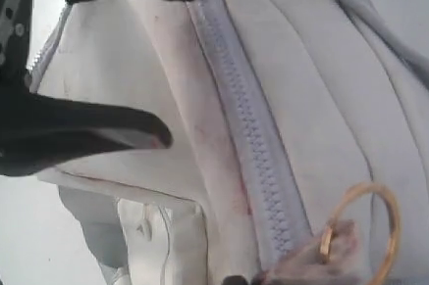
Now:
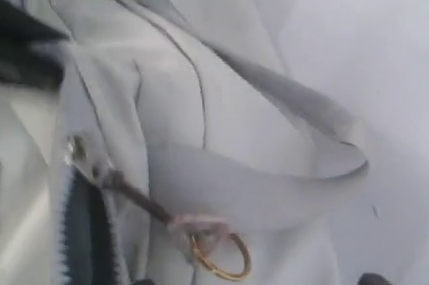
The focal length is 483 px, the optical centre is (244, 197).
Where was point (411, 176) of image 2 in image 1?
out of view
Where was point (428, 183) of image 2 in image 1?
out of view
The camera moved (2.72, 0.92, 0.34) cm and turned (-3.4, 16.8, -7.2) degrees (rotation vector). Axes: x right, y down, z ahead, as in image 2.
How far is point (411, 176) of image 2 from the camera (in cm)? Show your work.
Match in image 1: out of view, so can't triangulate
Estimated depth ≈ 25.4 cm
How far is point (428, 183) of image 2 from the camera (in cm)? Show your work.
Match in image 1: out of view, so can't triangulate
Estimated depth ≈ 25.0 cm
